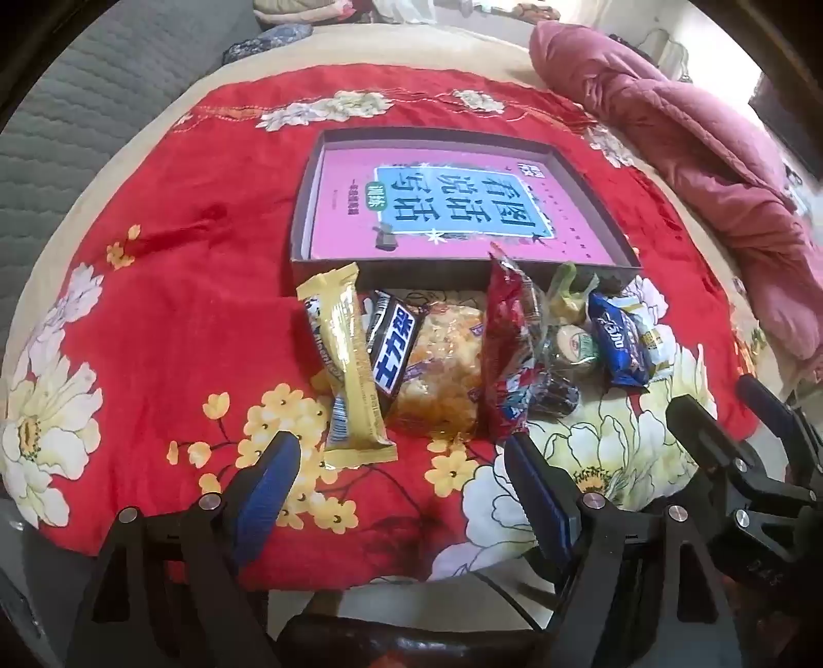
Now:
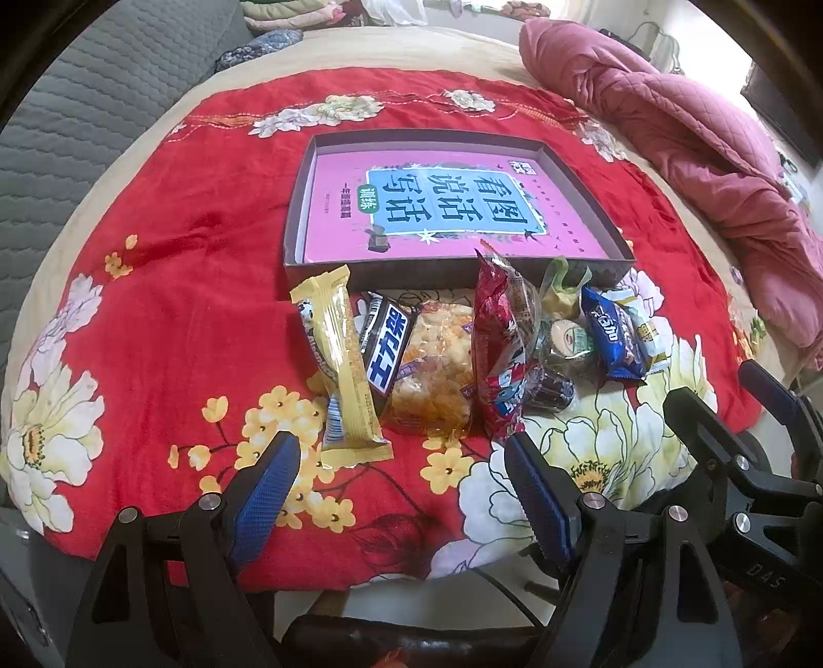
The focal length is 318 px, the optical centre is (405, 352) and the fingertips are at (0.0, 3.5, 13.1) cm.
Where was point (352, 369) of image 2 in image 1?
[359, 369]
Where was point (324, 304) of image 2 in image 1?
[332, 302]
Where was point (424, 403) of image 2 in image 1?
[430, 405]
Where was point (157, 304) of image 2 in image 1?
[158, 296]
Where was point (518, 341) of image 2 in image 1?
[528, 346]
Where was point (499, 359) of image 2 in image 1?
[509, 364]
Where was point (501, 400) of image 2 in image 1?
[508, 404]
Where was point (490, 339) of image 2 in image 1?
[502, 344]
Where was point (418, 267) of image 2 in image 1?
[426, 268]
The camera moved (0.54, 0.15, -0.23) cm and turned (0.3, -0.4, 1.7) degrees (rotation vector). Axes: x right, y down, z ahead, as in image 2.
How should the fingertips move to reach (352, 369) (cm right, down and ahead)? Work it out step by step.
Same point in image 1: (359, 369)
Lens distortion: small
Without the rotation = (359, 369) rotated by (-0.3, 0.4, -1.7) degrees = (362, 372)
Disparity in x = 362 - 352 = 10 px
Pixels from centre = 362 - 405 = -43 px
Depth = (focal length * move right - pixels from centre * move ahead) / disparity = (318 * 0.54 - (-43) * (-0.23)) / 10 = (171.72 - 9.89) / 10 = 161.83 / 10 = 16.2 cm
Right of the camera = (x - centre x) * depth / focal length = (352 - 405) * 16.2 / 318 = -2.7 cm
Down from the camera = (y - centre y) * depth / focal length = (369 - 352) * 16.2 / 318 = 0.9 cm
From the fingertips = (right, down, depth) - fingertips = (-2.7, 0.9, 16.2) - (0.0, 3.5, 13.1) = (-2.7, -2.6, 3.1) cm
Would closing now pinch that exact spot? no
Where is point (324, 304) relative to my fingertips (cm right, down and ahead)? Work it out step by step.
Same point in image 1: (332, 302)
Lens distortion: small
Without the rotation = (332, 302) rotated by (-0.3, 0.4, -1.7) degrees = (333, 306)
Disparity in x = 333 - 324 = 9 px, too small to triangulate
Estimated depth: about 17.4 cm
Right of the camera: about -4.6 cm
Down from the camera: about -2.7 cm
From the fingertips = (right, down, depth) - fingertips = (-4.6, -2.7, 17.4) - (0.0, 3.5, 13.1) = (-4.6, -6.2, 4.3) cm
Would closing now pinch that exact spot? no
